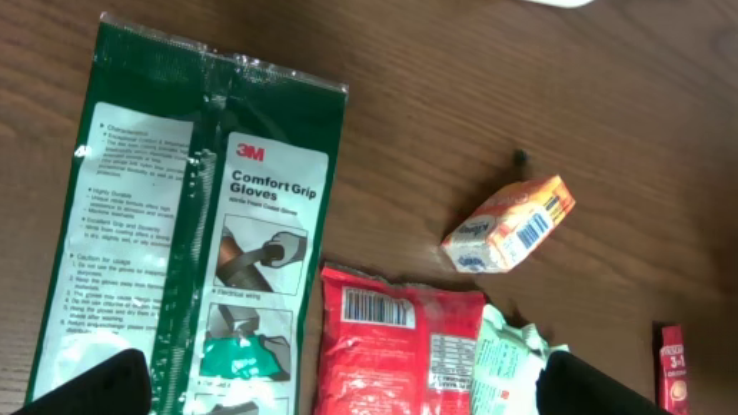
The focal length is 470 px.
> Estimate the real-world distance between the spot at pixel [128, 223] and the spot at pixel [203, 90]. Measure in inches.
3.2 in
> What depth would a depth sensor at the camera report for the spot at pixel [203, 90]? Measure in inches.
9.9 in
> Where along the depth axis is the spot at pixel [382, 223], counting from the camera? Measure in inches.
12.0 in
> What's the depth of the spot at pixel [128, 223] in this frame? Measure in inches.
9.1 in
